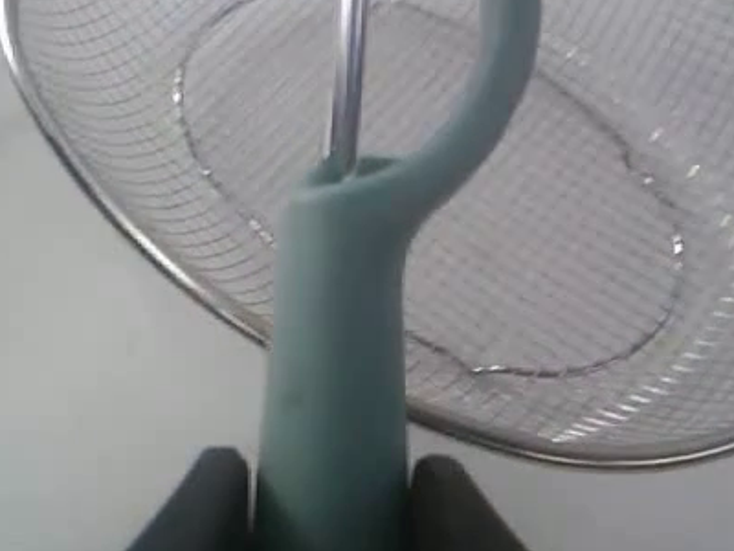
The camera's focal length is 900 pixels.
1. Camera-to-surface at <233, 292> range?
12.0 inches
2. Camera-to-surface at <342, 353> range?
4.2 inches
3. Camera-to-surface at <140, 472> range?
12.0 inches
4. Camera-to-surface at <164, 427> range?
12.3 inches
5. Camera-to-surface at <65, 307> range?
13.1 inches
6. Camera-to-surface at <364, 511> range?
4.0 inches
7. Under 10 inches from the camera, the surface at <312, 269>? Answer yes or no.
yes
